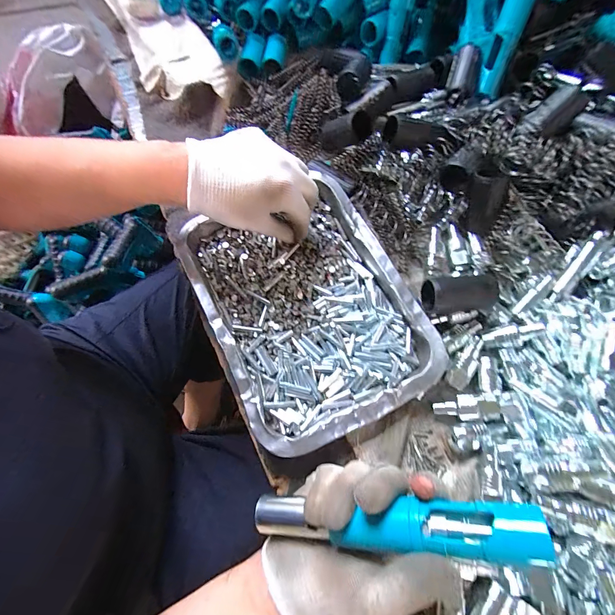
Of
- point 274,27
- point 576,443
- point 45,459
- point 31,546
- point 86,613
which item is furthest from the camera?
point 274,27

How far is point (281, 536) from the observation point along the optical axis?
227 millimetres

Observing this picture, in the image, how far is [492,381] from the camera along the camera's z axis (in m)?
0.294

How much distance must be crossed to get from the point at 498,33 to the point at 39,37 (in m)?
1.112

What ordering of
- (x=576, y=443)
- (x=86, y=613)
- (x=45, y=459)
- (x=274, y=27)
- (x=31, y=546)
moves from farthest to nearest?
(x=274, y=27) > (x=86, y=613) > (x=576, y=443) > (x=45, y=459) > (x=31, y=546)

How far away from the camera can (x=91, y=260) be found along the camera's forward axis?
0.661 meters

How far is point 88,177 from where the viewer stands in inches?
10.76

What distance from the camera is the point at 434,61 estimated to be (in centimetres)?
42.1

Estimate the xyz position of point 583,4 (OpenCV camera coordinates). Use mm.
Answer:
(331, -364, 383)

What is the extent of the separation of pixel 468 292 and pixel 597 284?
0.143 meters

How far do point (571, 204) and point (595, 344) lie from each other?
0.464 feet

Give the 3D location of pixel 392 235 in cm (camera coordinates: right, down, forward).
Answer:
(9.4, -7.9, 35.1)

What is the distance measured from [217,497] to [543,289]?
42.0cm

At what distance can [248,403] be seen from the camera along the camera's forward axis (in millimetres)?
272

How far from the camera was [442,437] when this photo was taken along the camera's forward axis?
11.34 inches

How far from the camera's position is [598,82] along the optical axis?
388 millimetres

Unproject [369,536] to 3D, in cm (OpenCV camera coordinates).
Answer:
(3.7, 13.8, 19.2)

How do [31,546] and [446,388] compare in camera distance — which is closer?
[31,546]

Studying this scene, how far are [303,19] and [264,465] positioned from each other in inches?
22.89

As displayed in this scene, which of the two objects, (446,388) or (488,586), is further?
(446,388)

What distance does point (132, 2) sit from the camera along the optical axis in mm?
453

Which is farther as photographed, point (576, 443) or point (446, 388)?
point (446, 388)

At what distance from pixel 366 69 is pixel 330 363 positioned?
411 mm
